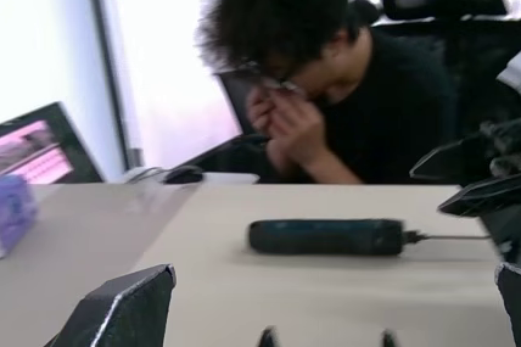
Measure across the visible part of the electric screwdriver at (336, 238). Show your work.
Actual size ≈ 25.4 cm
Edge pixels: (248, 238), (481, 238)
Size in the image = 481 - 248 = 233 px
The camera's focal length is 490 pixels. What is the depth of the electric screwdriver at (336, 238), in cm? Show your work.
Depth = focal length * actual size / size in the image = 490 * 25.4 / 233 = 53.4 cm
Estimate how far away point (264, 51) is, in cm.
80.8
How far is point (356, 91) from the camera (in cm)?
87.4
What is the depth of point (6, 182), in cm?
56.7
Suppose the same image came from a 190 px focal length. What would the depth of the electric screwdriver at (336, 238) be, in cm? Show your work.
Depth = focal length * actual size / size in the image = 190 * 25.4 / 233 = 20.7 cm
